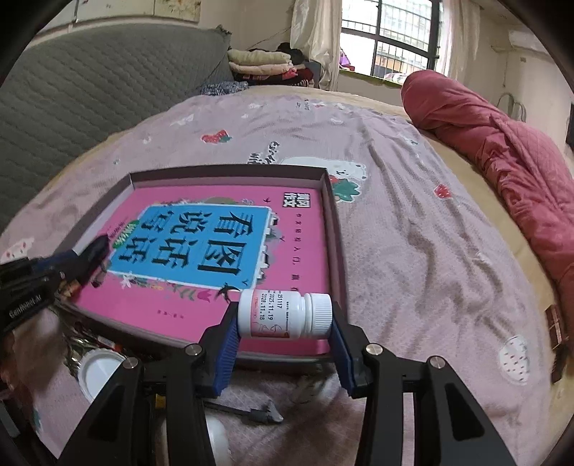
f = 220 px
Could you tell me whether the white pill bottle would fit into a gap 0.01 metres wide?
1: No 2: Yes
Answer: 1
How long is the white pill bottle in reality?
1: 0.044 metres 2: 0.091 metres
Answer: 1
